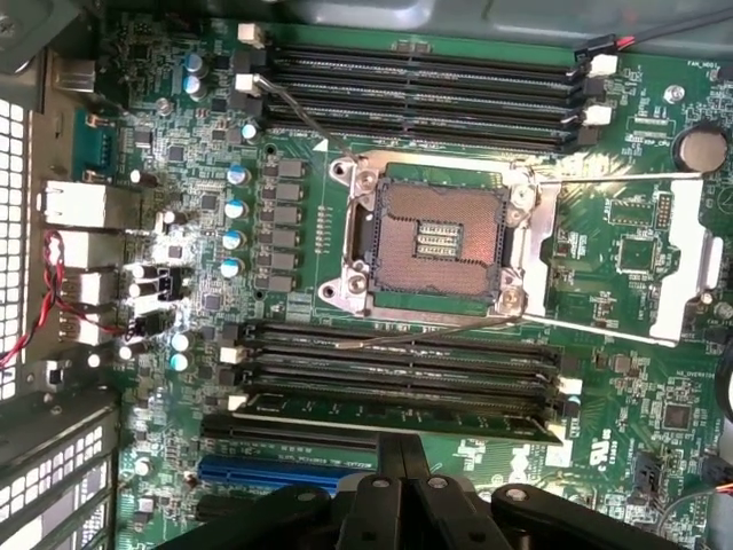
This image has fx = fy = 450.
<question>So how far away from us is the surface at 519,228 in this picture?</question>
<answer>Roughly 201mm.</answer>
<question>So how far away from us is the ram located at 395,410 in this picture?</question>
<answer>Roughly 202mm.</answer>
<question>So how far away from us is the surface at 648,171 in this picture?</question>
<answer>Roughly 202mm.</answer>
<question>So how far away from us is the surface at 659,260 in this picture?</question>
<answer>Roughly 205mm.</answer>
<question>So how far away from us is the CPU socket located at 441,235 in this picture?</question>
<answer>Roughly 206mm.</answer>
